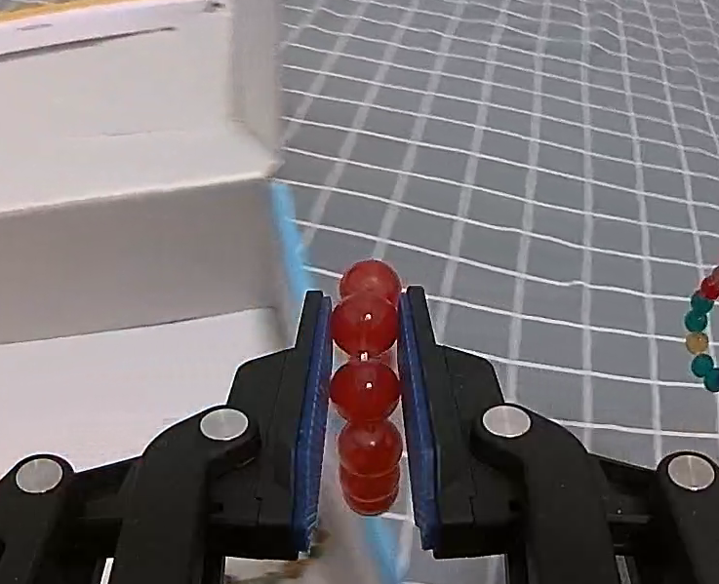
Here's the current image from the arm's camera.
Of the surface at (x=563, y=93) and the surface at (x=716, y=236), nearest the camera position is the surface at (x=716, y=236).
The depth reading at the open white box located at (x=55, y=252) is 28 cm.
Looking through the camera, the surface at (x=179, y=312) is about 36 cm away.
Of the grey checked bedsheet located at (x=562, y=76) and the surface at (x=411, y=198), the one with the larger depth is the grey checked bedsheet located at (x=562, y=76).
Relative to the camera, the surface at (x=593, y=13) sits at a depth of 64 cm.
